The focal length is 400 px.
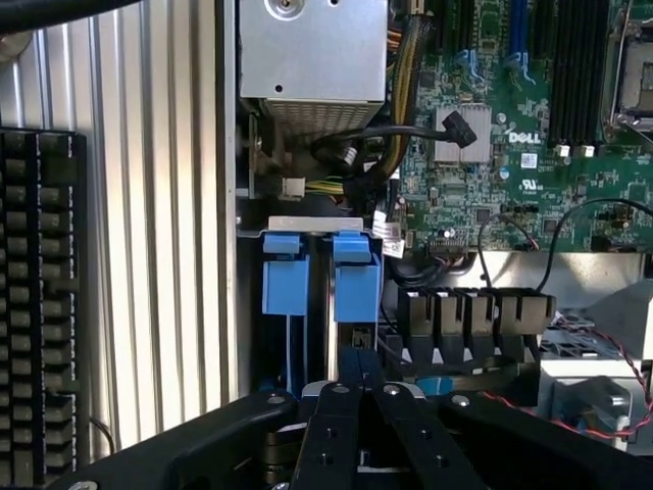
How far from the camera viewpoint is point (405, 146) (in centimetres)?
24.9

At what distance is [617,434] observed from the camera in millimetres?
204

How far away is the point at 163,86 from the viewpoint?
1.082ft

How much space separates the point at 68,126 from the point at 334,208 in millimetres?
237

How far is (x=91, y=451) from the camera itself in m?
0.365

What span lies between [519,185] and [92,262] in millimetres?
368

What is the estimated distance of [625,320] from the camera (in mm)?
282

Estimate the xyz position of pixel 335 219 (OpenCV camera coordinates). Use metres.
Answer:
(0.004, -0.014, 0.191)

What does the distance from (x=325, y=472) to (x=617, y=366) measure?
28.2 centimetres

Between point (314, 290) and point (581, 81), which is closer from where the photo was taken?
point (314, 290)

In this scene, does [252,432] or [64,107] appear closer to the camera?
[252,432]

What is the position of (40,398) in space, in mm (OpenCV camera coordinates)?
(-234, 122, 325)

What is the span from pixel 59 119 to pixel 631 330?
0.466 m

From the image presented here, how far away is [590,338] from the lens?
30.5cm

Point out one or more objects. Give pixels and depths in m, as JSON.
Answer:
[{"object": "disk", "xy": [357, 281], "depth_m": 0.192}, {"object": "motherboard", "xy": [531, 153], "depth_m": 0.330}, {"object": "black keyboard", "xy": [41, 306], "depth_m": 0.317}]

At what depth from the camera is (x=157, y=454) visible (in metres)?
0.081

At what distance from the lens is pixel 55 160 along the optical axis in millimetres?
310

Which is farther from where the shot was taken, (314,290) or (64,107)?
(64,107)
